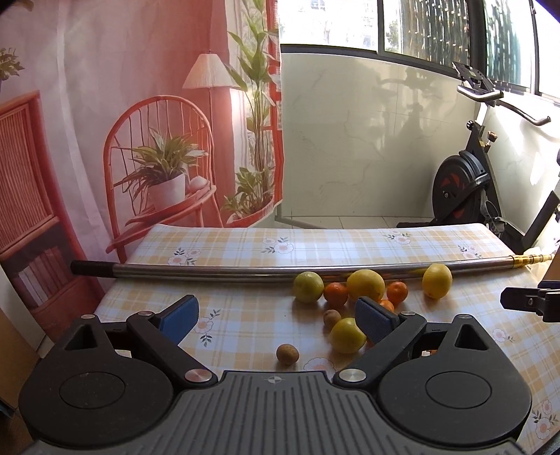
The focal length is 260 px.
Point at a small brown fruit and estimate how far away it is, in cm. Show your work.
Position in the image: (287, 354)
Edges: (275, 355), (299, 355)
Apparent size = 299 - 275 = 24 px
Physical size ≈ 2.9 cm
Depth = focal length * physical size / apparent size = 260 * 2.9 / 24 = 31.4 cm
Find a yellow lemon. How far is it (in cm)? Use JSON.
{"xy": [345, 335], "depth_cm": 29.8}
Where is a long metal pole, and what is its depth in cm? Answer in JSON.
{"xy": [245, 271], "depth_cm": 42.8}
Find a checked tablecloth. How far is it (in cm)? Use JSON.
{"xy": [245, 252], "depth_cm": 51.7}
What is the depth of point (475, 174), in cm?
97.6
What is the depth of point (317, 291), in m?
0.379
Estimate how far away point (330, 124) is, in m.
1.321
